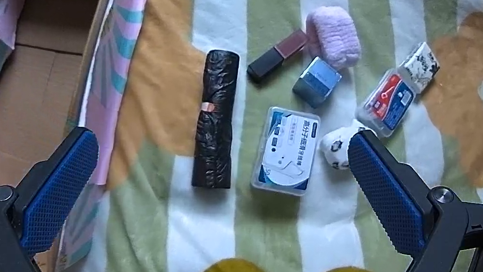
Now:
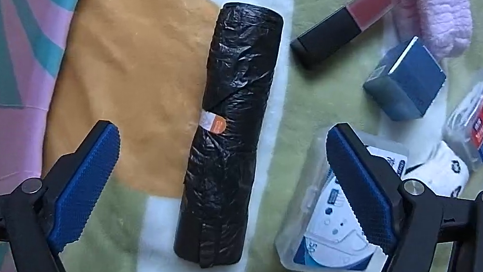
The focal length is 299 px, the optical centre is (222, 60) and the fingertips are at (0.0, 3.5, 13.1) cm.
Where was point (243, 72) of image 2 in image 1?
[220, 81]
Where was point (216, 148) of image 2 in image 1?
[210, 118]
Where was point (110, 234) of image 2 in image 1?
[152, 185]
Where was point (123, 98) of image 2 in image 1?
[159, 103]
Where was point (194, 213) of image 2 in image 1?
[201, 156]
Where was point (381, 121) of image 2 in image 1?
[305, 107]
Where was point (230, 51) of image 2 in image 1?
[213, 72]
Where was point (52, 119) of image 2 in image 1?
[120, 116]
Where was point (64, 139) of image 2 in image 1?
[125, 127]
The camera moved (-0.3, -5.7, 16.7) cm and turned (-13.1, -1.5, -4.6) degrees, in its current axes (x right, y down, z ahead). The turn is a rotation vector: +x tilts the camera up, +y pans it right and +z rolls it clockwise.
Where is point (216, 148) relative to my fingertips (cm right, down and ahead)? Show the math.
Match in image 1: (210, 118)
Lens distortion: small
Without the rotation = (210, 118) rotated by (13.1, 1.5, 4.6) degrees = (216, 48)
Parallax in y = 48 − 148 = -100 px
Pixels from centre = 48 − 60 = -12 px
Depth = (focal length × move down − pixels from centre × move ahead) ÷ parallax = (299 × (-5.7) − (-12) × 16.7) ÷ (-100) = (-1704.3 − (-200.4)) ÷ (-100) = -1503.9 ÷ (-100) = 15.0 cm
Right of the camera ≈ -0.3 cm
Down from the camera ≈ 4.6 cm
From the fingertips = (right, down, depth) − fingertips = (-0.3, 4.6, 15.0) − (0.0, 3.5, 13.1) = (-0.3, 1.1, 1.9) cm
Between the fingers? no
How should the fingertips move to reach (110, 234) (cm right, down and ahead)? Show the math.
Match in image 1: (152, 185)
Lens distortion: too large to triangulate
Depth ≈ 16.2 cm
Right of the camera ≈ -7.3 cm
Down from the camera ≈ 11.5 cm
From the fingertips = (right, down, depth) − fingertips = (-7.3, 11.5, 16.2) − (0.0, 3.5, 13.1) = (-7.3, 8.0, 3.1) cm
Between the fingers? no
